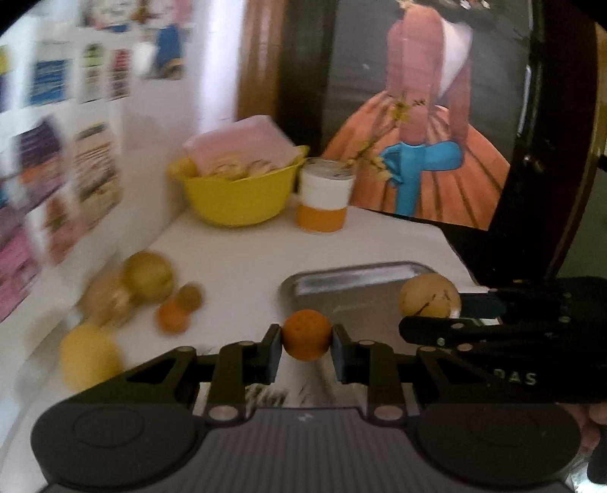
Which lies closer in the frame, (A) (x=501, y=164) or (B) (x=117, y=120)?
(B) (x=117, y=120)

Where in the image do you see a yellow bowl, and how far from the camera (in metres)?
[238,197], 0.361 metres

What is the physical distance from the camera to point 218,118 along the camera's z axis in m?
0.475

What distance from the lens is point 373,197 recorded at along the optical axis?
30.36 inches

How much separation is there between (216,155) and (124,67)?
0.181m

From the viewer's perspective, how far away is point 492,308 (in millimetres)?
166

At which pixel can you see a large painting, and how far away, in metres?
(417, 113), 0.629 metres

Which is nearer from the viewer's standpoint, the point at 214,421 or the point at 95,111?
the point at 214,421

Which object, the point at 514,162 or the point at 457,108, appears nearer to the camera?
the point at 457,108

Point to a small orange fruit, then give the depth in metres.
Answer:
[306,334], 0.128 metres

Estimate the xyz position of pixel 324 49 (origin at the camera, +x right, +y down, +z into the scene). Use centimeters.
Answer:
(4.9, -53.2, 55.6)

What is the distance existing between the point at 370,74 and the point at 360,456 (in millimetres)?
761

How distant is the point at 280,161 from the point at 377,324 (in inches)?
10.81

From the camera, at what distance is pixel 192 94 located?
40.2 centimetres

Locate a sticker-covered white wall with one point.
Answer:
(57, 170)

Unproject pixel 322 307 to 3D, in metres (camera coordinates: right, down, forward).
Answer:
(0.018, 0.048, 0.294)

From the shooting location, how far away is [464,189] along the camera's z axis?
0.731m

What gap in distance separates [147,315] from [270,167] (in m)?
0.246

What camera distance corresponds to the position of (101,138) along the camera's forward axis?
0.695 ft

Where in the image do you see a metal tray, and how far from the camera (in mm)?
(360, 271), 335 mm

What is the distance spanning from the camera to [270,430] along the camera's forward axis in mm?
53

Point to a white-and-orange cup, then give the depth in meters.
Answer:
(324,195), 0.398 meters

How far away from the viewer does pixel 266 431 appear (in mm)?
52
